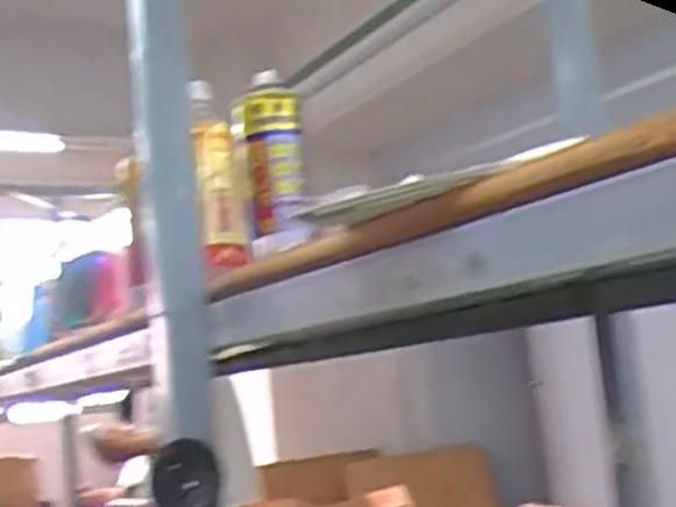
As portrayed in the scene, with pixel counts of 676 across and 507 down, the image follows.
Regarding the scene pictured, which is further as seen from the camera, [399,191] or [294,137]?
[294,137]

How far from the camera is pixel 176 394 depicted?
0.61 meters

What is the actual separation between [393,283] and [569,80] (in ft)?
1.85

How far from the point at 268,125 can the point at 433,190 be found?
1.512 ft

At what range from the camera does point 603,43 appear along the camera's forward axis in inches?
34.15

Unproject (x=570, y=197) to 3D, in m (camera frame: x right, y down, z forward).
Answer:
(0.086, -0.021, 0.324)

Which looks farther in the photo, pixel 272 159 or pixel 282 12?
pixel 282 12

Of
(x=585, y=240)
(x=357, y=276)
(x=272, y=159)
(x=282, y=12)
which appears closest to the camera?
(x=585, y=240)

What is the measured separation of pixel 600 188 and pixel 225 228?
0.45m

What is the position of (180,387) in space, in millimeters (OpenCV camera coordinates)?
(-109, 93, 608)

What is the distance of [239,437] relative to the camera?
2.82m

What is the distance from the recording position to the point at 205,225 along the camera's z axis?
703mm

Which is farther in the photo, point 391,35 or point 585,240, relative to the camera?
point 391,35

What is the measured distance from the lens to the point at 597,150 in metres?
0.32

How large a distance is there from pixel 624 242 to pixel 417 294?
0.13 m

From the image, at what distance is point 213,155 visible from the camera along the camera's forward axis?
737mm

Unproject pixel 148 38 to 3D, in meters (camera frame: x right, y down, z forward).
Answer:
(-0.137, -0.155, 0.631)

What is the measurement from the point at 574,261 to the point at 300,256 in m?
0.21

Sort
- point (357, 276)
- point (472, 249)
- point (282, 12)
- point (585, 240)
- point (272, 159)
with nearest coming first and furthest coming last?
point (585, 240)
point (472, 249)
point (357, 276)
point (272, 159)
point (282, 12)

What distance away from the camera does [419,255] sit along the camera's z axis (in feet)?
1.33

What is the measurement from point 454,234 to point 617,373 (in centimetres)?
49.8

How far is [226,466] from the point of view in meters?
2.77

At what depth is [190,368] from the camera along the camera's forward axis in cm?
60.7
